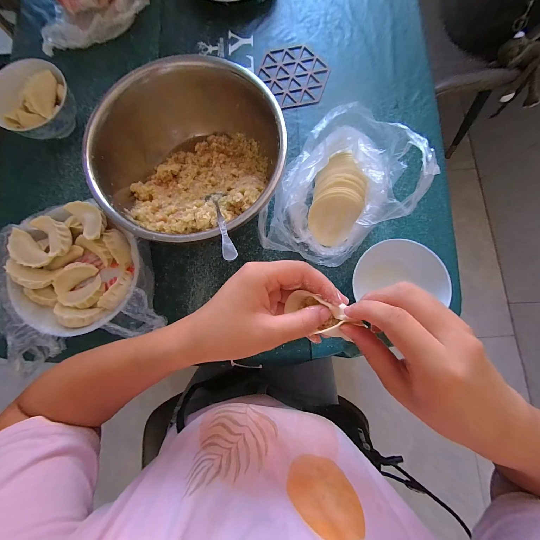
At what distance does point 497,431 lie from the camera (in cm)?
15.5

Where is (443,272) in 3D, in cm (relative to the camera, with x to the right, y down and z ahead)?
(22.9, 0.3, 31.8)

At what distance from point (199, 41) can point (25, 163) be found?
0.387 meters

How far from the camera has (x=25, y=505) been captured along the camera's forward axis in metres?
0.161

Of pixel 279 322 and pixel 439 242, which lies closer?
pixel 279 322

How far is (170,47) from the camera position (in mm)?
463

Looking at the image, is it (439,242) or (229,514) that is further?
(439,242)

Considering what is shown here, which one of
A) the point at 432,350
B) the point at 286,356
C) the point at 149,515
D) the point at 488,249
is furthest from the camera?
the point at 488,249

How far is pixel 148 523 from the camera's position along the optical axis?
166 millimetres

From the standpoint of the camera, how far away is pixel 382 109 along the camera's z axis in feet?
1.395

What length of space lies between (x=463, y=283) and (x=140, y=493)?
4.962 ft

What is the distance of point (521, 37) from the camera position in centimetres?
65.6

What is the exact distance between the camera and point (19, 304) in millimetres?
354

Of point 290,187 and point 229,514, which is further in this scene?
point 290,187

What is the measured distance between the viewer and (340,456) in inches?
9.30

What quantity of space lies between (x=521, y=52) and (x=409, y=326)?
3.247 feet

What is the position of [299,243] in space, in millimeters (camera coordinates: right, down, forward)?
(43, -39, 361)

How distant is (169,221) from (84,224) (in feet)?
0.511

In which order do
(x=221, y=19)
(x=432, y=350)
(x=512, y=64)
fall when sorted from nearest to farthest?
1. (x=432, y=350)
2. (x=221, y=19)
3. (x=512, y=64)

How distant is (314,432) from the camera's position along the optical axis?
0.252 m

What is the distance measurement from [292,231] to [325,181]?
90 millimetres

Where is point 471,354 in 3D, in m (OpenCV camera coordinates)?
(0.116, 0.049, 0.139)

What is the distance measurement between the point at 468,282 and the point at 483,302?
0.117 m
